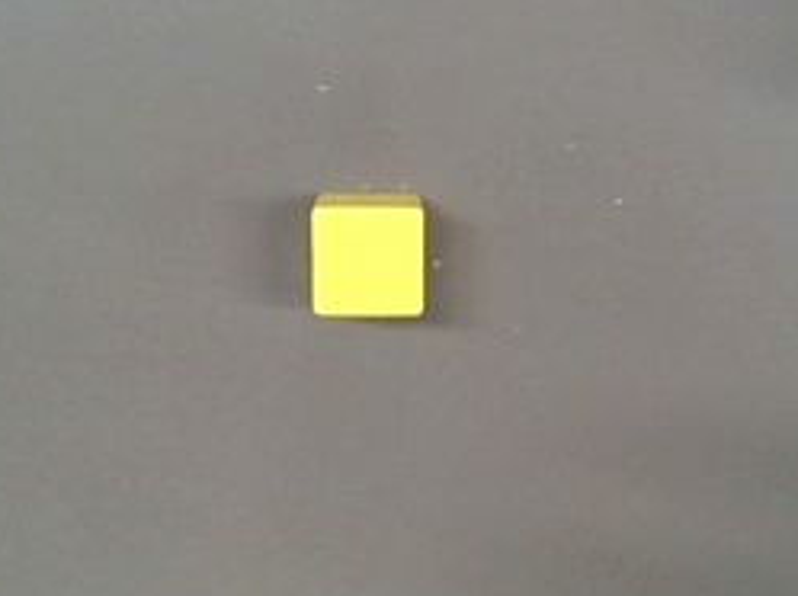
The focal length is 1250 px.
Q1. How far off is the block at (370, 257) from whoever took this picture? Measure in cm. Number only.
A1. 55.3

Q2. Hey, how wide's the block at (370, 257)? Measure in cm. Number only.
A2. 5.4

